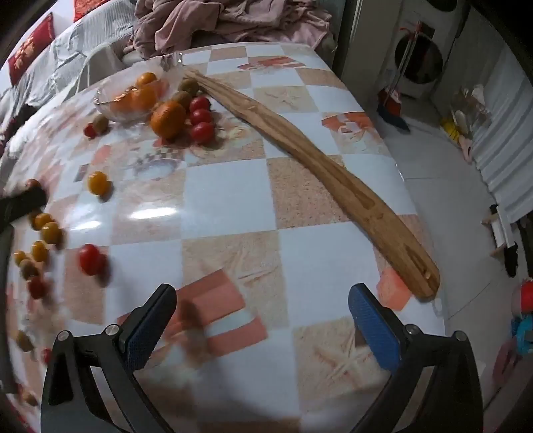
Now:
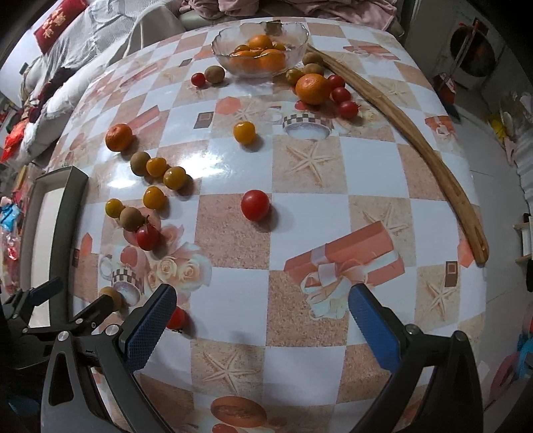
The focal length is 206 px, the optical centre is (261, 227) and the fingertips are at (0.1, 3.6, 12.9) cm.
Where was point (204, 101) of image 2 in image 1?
[87, 152]
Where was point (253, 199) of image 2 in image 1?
[83, 253]
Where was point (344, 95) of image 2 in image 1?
[203, 117]
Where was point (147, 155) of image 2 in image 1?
[40, 211]
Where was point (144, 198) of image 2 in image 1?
[32, 251]
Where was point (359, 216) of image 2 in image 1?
[193, 266]
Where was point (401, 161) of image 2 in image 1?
[269, 180]
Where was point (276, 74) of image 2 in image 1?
[147, 112]
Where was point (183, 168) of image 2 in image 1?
[55, 223]
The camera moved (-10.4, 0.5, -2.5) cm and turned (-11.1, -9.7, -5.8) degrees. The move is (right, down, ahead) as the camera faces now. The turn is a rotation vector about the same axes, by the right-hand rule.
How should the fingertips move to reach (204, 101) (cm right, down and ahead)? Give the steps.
In image 1: (87, 152)
Lens distortion: too large to triangulate
Depth by eye ≈ 20.9 cm
Right of the camera ≈ -7.0 cm
Down from the camera ≈ -15.3 cm
Offset = (right, down, depth) - fingertips = (-7.0, -15.3, 20.9) - (0.1, 3.6, 12.9) = (-7.1, -18.9, 8.0) cm
If I closed now, would that point be between the fingertips? no
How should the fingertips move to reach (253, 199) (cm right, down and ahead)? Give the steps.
In image 1: (83, 253)
Lens distortion: too large to triangulate
Depth by eye ≈ 15.1 cm
Right of the camera = (x - centre x) * depth / focal length = (253 - 261) * 15.1 / 206 = -0.6 cm
Down from the camera = (y - centre y) * depth / focal length = (199 - 227) * 15.1 / 206 = -2.1 cm
Offset = (right, down, depth) - fingertips = (-0.6, -2.1, 15.1) - (0.1, 3.6, 12.9) = (-0.7, -5.7, 2.2) cm
If I closed now, would that point be between the fingertips? no
